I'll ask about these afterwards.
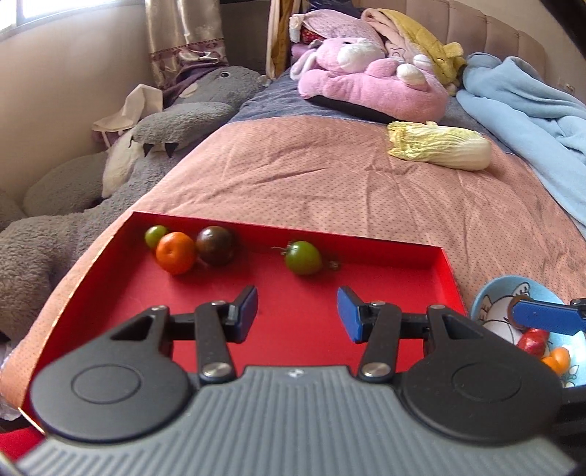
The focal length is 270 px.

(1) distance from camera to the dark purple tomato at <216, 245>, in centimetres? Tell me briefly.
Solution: Approximately 23.7 centimeters.
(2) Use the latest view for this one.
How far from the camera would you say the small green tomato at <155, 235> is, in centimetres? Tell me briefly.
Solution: Looks like 24.8 centimeters.
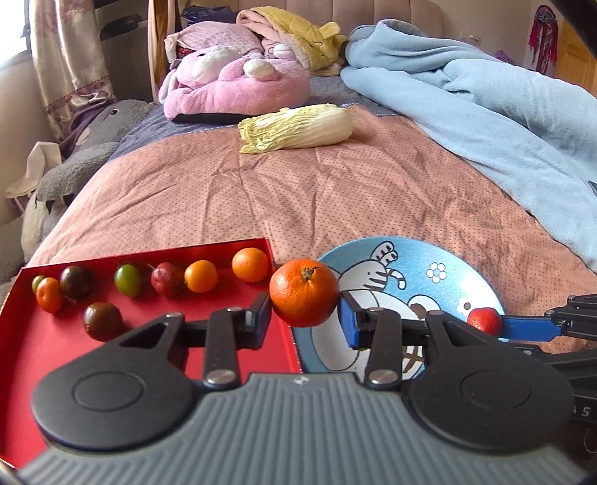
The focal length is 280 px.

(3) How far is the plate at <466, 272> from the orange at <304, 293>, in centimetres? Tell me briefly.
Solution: Roughly 21.1 centimeters.
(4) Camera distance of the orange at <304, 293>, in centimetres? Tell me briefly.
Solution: 13.9 centimeters from the camera.
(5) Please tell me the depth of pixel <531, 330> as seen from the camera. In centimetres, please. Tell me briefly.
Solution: Roughly 14.0 centimeters.
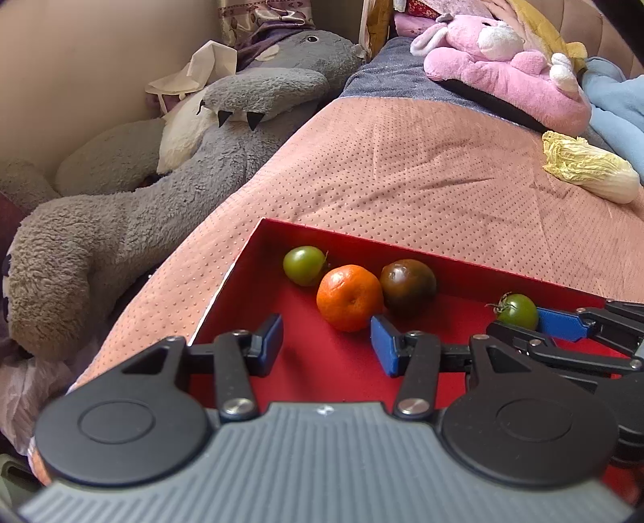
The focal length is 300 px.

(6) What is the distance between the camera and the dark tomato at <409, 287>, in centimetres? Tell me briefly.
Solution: Estimated at 17.2 centimeters.
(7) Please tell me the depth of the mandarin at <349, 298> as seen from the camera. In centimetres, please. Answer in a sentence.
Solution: I'd say 16.4 centimeters.
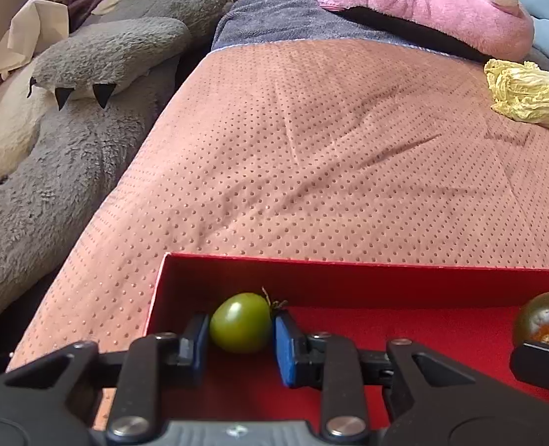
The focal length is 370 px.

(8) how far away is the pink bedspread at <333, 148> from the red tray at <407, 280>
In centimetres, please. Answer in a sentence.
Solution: It's about 13.0 centimeters.
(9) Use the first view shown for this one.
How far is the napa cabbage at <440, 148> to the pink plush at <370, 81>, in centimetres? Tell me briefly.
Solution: Around 22.5 centimeters.
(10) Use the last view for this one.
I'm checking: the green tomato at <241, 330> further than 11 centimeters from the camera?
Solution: yes
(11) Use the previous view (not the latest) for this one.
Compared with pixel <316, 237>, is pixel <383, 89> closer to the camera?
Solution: no
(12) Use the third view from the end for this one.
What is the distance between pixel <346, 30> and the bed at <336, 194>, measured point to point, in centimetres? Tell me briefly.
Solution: 176.5 centimeters
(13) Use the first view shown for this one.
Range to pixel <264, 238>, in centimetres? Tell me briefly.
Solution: 26.2 centimeters from the camera.
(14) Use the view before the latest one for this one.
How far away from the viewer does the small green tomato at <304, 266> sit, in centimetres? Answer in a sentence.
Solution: The small green tomato at <304, 266> sits about 18.8 centimeters away.
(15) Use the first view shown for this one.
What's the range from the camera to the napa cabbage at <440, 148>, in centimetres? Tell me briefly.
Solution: About 42.2 centimeters.
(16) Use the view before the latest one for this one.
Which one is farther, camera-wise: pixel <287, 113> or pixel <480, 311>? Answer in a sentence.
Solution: Pixel <287, 113> is more distant.
